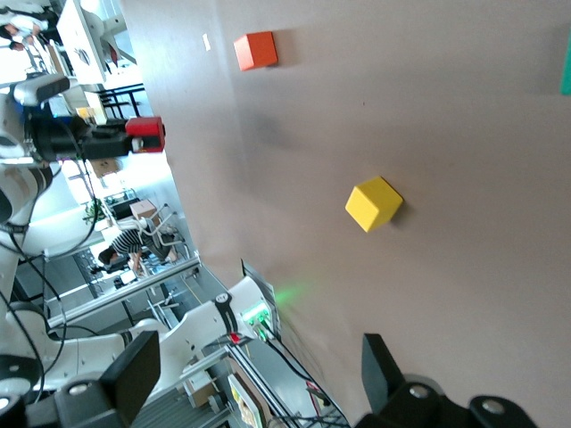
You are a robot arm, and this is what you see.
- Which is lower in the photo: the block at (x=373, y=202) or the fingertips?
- The fingertips.
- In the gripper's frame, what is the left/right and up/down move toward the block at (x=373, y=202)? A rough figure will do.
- 0.12 metres to the right / 0.04 metres up.
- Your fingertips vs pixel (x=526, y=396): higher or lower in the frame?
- Higher.
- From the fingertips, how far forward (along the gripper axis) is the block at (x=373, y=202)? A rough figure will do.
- 0.28 metres.
